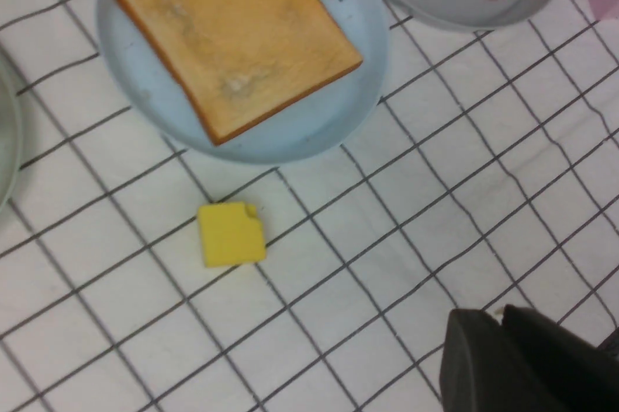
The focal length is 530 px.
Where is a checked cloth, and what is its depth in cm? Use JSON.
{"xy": [322, 292], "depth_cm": 33.5}
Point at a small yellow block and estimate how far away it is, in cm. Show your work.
Location: (231, 234)
Opposite edges: (227, 202), (236, 265)
Span in pixels = √((236 − 227)² + (265 − 202)²) = 64 px
Real span ≈ 3.6 cm
Depth = focal length × real span / span in pixels = 530 × 3.6 / 64 = 29.8 cm
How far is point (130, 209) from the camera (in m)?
0.318
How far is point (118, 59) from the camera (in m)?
0.324
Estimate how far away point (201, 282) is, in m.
0.320
